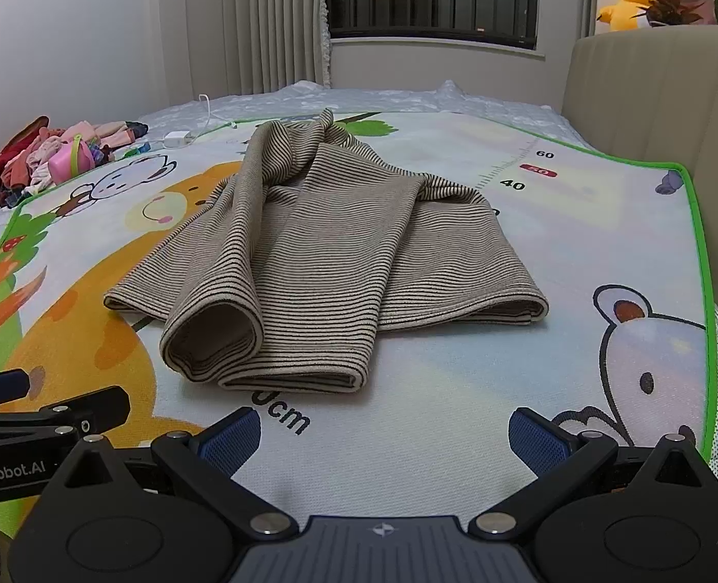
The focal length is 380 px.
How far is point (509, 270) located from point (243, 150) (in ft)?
1.74

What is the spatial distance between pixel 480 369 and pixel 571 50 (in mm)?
2279

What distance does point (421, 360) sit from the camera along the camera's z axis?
219 millimetres

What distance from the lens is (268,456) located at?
0.17 meters

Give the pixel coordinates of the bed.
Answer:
(379, 99)

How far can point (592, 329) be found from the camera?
0.23 metres

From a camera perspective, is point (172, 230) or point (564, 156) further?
point (564, 156)

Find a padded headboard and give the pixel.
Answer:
(686, 142)

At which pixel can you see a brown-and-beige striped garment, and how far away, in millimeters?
(322, 250), 290 millimeters

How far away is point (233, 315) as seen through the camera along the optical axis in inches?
7.55

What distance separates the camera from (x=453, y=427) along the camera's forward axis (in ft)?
0.59

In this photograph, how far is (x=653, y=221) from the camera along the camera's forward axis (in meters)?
0.35

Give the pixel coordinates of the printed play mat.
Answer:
[558,342]

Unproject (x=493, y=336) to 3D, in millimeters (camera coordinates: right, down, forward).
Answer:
(85, 28, 231)

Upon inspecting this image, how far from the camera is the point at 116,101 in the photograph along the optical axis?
1439mm

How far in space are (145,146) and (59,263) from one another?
0.54 metres

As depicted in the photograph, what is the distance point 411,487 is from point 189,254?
270mm

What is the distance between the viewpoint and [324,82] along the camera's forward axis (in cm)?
212.6

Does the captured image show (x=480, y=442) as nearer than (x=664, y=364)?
Yes

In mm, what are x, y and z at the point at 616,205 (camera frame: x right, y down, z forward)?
(326, -118, 402)

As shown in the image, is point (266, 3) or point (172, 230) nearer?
point (172, 230)
